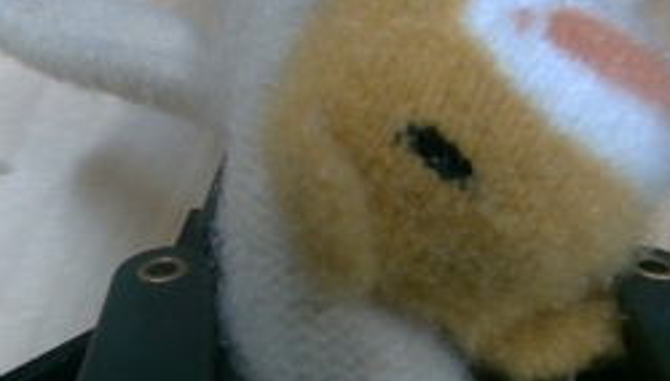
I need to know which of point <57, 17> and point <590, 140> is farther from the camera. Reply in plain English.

Of point <57, 17> and point <590, 140>, the one with the larger depth is point <57, 17>.

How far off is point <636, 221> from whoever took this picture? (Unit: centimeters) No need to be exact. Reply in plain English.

The estimated depth of point <636, 221> from the camera is 6 cm.

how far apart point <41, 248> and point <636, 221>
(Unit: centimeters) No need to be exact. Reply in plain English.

Point <636, 221> lies at a distance from point <41, 248> of about 12 cm.

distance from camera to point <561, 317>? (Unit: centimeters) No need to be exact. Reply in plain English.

The z-distance from the camera to point <561, 317> is 7 cm.

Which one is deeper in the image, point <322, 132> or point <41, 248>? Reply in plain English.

Checking point <41, 248> against point <322, 132>, the farther from the camera turns out to be point <41, 248>.

